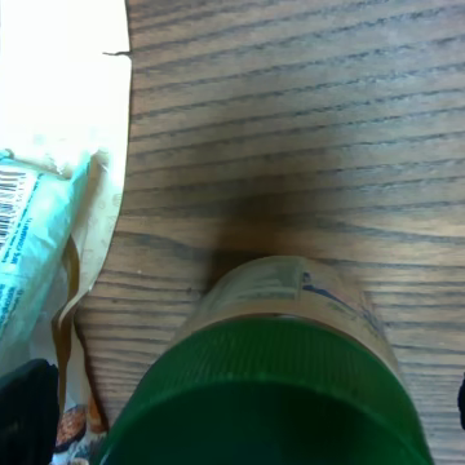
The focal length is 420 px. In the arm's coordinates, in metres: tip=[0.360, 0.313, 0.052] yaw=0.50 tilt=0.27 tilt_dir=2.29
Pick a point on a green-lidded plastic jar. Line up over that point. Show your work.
Green-lidded plastic jar: at (271, 388)
Going straight down, the gripper lands at: (279, 300)
Offset right in the image ~ 0.002 m
Offset up in the image ~ 0.016 m (measured parallel to the ground, though from here the point appears below the landing spot)
Image right, in the arm's axes = (cos(yaw), sin(yaw)) = (cos(0.50), sin(0.50)) = (0.878, 0.479)
Image up, in the arm's axes = (-sin(yaw), cos(yaw)) = (-0.479, 0.878)
Move = offset right * image right + offset up * image up = 0.002 * (0.878, 0.479) + 0.016 * (-0.479, 0.878) = (-0.006, 0.015) m
Goal = tip + move = (0.360, 0.313) + (-0.006, 0.015) = (0.354, 0.328) m
Distance to move = sqrt((-0.006)**2 + 0.015**2) = 0.016 m
Lined up already (within 0.02 m)? 0.016 < 0.02, so yes
